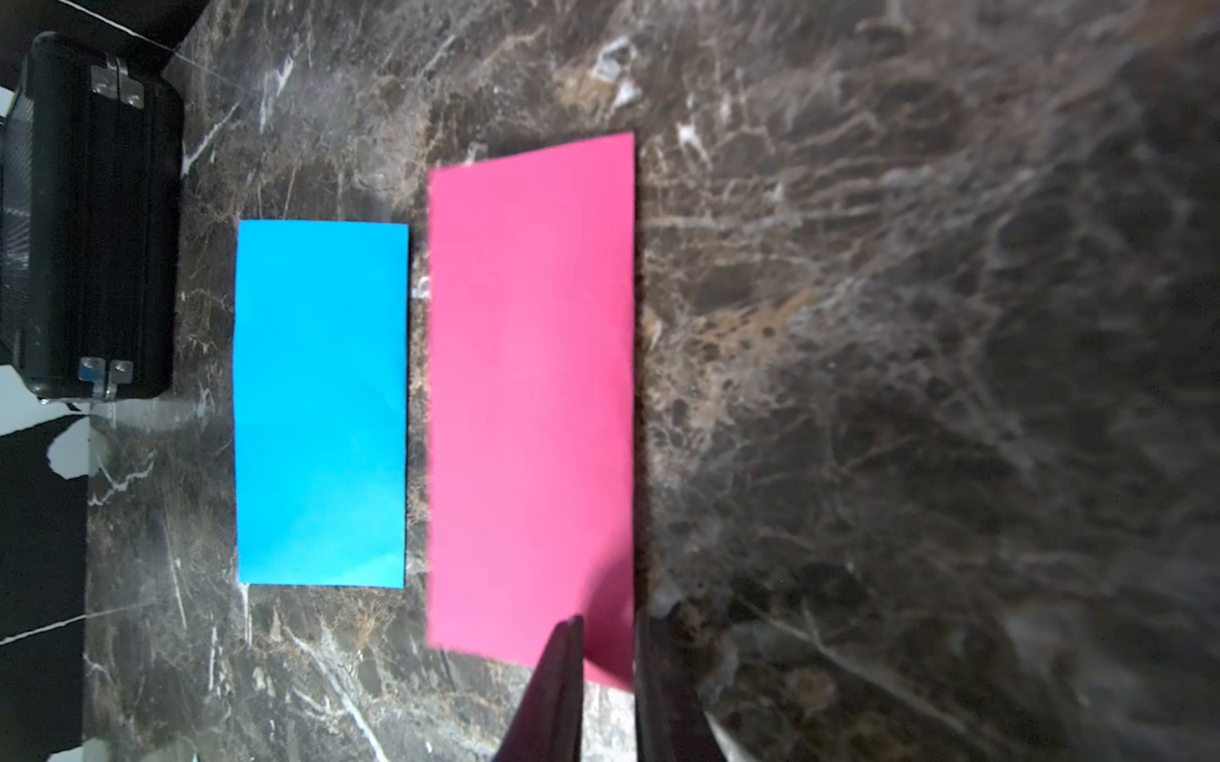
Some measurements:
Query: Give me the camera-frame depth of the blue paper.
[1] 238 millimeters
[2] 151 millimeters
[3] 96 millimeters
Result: 2
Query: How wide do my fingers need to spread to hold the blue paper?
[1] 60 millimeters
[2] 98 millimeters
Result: 1
